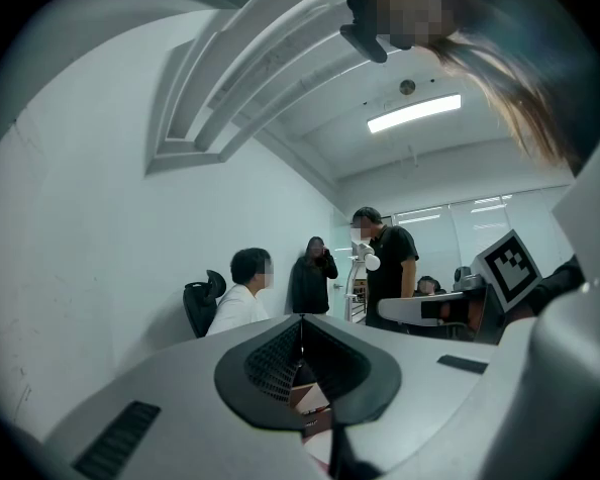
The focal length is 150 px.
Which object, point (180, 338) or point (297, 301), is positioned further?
point (297, 301)

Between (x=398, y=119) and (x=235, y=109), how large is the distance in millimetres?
1858

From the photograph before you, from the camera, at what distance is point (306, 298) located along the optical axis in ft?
4.986

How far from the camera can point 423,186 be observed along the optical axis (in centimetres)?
248.0

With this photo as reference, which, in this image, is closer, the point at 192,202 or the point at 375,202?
the point at 192,202

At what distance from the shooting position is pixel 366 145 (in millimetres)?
2555

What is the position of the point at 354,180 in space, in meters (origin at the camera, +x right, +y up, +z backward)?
(1.311, 1.453, -3.457)

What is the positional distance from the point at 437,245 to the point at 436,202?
81.2 cm

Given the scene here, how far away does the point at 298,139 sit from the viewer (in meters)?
2.460

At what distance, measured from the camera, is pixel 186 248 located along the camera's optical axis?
2.971 feet

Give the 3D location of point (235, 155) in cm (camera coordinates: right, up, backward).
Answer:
(-62.6, 83.2, -132.0)

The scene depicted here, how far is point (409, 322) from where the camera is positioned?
0.131 m

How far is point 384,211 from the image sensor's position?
9.611 feet

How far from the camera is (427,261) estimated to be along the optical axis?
235.3cm

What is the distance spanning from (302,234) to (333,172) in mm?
2259

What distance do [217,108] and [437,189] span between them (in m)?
3.579

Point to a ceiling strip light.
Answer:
[415,111]

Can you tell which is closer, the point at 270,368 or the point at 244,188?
the point at 270,368
